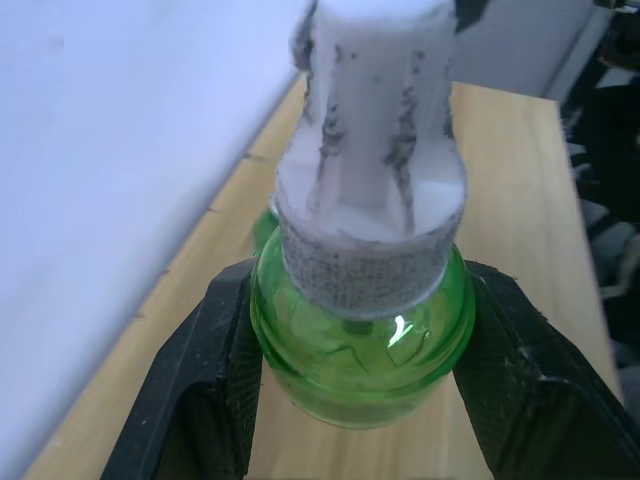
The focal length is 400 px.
1. Say the depth of pixel (440,280). Give it in millimeters. Roughly is fine. Return JSON.
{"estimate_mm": 66}
2. So which is further, pixel (471,405) or pixel (32,444)? Return JSON.
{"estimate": "pixel (32,444)"}
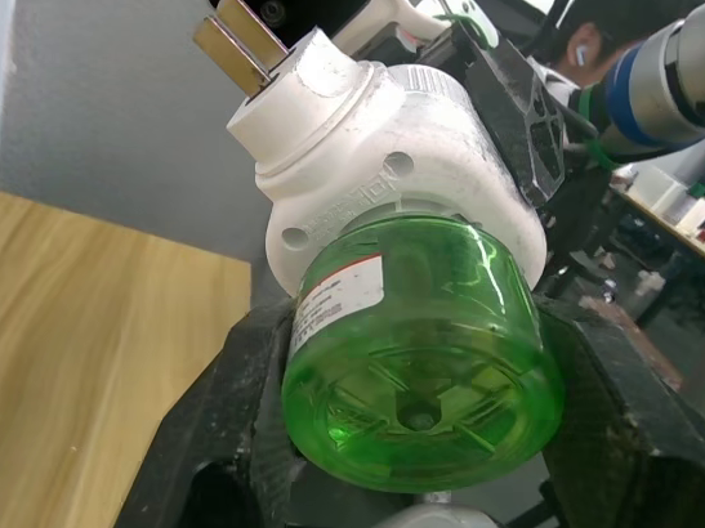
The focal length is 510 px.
3. Say the depth of pixel (513,134). Give it in millimeters. Roughly is fine. Return JSON.
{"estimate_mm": 107}
4. So which is further, pixel (411,85) or pixel (594,323)? Return JSON.
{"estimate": "pixel (411,85)"}
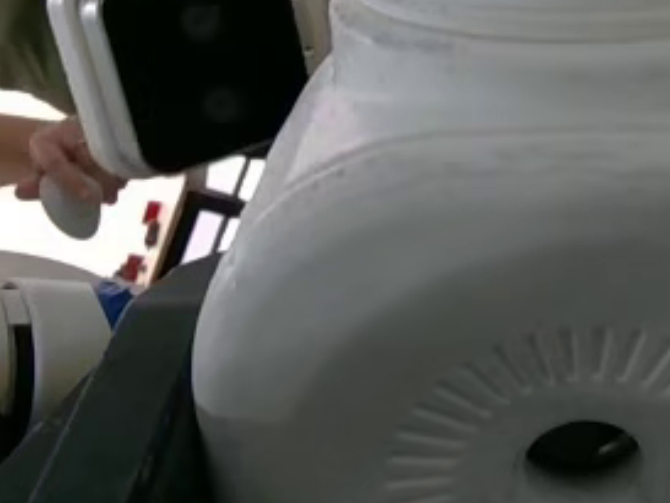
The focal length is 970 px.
5. Say the depth of pixel (661,11). Give it in millimeters. Roughly is fine. Return JSON.
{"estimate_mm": 61}
